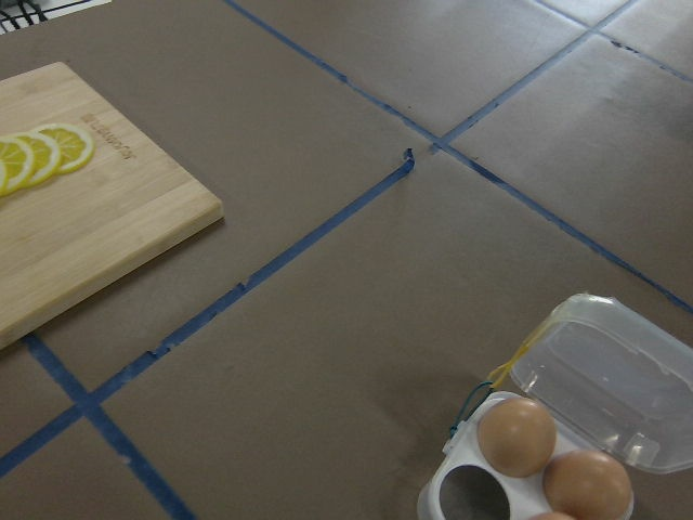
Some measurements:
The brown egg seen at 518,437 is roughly 4.4 centimeters across.
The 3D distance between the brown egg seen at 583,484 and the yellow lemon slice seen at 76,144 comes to 43.8 centimeters.
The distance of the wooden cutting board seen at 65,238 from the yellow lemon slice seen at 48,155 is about 8.6 centimeters.
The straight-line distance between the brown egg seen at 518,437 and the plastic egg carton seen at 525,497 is 3.4 centimeters.
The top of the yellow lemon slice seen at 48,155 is 2.2 centimeters above the table.
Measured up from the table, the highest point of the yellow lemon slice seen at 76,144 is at 2.0 centimeters.
